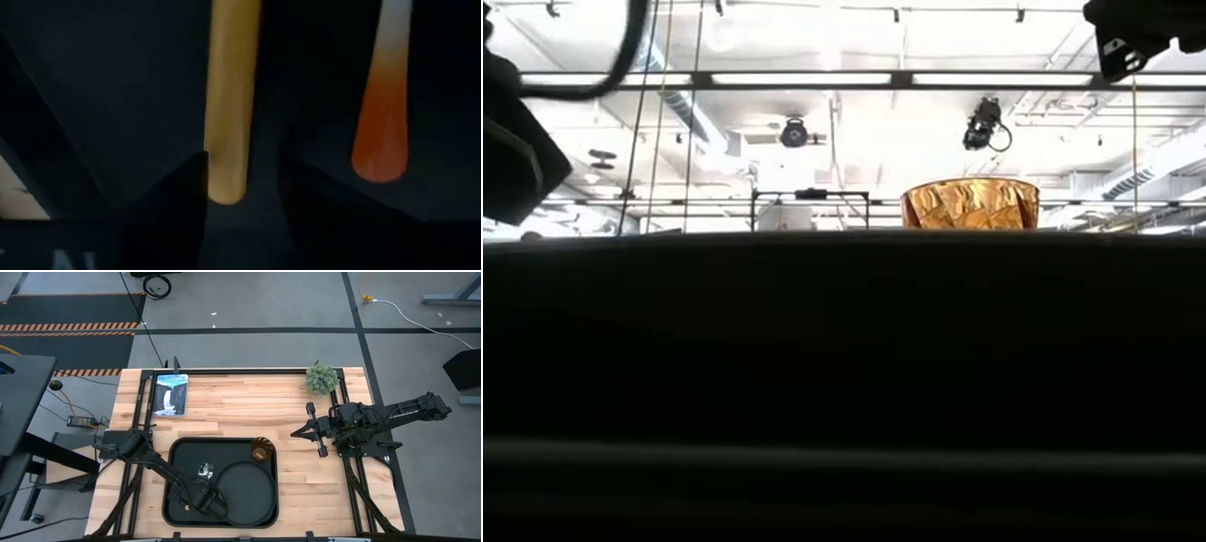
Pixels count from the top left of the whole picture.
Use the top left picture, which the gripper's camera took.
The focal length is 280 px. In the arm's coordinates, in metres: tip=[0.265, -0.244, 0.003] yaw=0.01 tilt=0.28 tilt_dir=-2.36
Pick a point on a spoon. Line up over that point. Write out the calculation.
Spoon: at (233, 79)
Where the gripper would land: (247, 160)
Offset right in the image ≈ -0.008 m
Offset up in the image ≈ 0.033 m
Image right, in the arm's axes = (cos(yaw), sin(yaw)) = (cos(0.01), sin(0.01)) = (1.000, 0.010)
Image up, in the arm's axes = (-sin(yaw), cos(yaw)) = (-0.010, 1.000)
Move = offset right · image right + offset up · image up = -0.008 · (1.000, 0.010) + 0.033 · (-0.010, 1.000) = (-0.008, 0.033) m
Target = tip + move = (0.265, -0.244) + (-0.008, 0.033) = (0.257, -0.211) m
Distance to move = √((-0.008)² + 0.033²) = 0.034 m
Lined up to begin with (within 0.02 m)? 0.034 ≥ 0.02, so no
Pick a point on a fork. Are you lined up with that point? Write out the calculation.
Fork: at (384, 107)
Where the gripper would land: (247, 160)
Offset right in the image ≈ 0.045 m
Offset up in the image ≈ 0.026 m
Image right, in the arm's axes = (cos(yaw), sin(yaw)) = (cos(0.01), sin(0.01)) = (1.000, 0.010)
Image up, in the arm's axes = (-sin(yaw), cos(yaw)) = (-0.010, 1.000)
Move = offset right · image right + offset up · image up = 0.045 · (1.000, 0.010) + 0.026 · (-0.010, 1.000) = (0.045, 0.026) m
Target = tip + move = (0.265, -0.244) + (0.045, 0.026) = (0.310, -0.218) m
Distance to move = √(0.045² + 0.026²) = 0.052 m
Lined up (within 0.02 m)? 0.052 ≥ 0.02, so no
